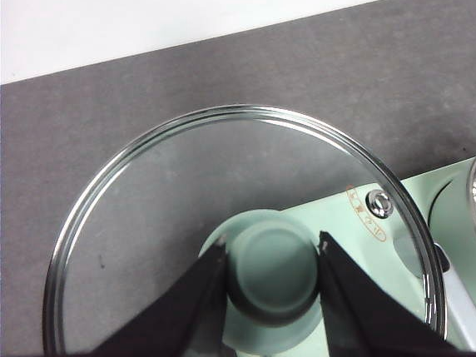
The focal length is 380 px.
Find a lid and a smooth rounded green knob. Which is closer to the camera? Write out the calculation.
Lid: at (226, 167), depth ≈ 40.8 cm
Smooth rounded green knob: at (272, 270), depth ≈ 10.5 cm
Comparison: 10.5 < 40.8
Closer to the camera: smooth rounded green knob
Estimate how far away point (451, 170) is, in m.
0.41
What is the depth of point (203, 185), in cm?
40.6
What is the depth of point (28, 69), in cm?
50.6
